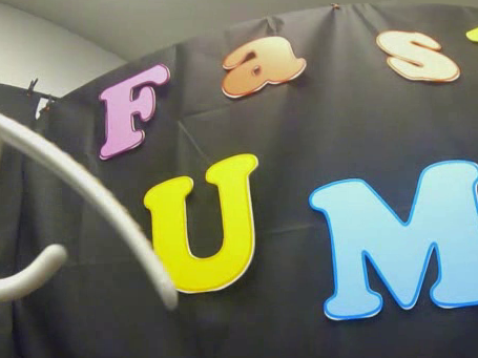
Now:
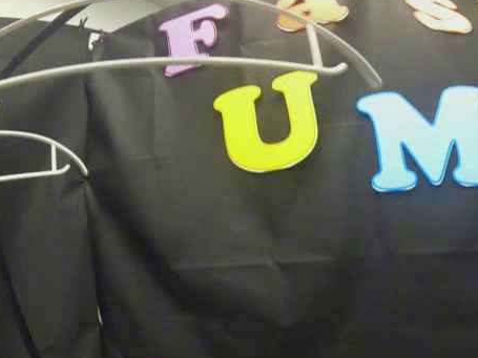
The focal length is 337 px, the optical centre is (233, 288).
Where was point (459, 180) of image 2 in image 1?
[438, 300]
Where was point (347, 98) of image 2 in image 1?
[298, 190]
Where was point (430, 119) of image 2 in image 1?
[403, 215]
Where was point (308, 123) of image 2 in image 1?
[244, 229]
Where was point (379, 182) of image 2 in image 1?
[334, 308]
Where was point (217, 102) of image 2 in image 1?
[148, 197]
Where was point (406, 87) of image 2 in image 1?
[374, 169]
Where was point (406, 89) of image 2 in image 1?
[373, 172]
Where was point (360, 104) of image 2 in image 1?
[315, 198]
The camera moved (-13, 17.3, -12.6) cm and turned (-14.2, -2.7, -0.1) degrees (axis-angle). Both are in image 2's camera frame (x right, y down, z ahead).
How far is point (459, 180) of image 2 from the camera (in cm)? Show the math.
In image 1: (438, 300)
Lens distortion: too large to triangulate
Depth ≈ 60.1 cm
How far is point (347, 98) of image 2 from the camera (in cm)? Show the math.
In image 1: (298, 190)
Lens distortion: too large to triangulate
Depth ≈ 67.5 cm
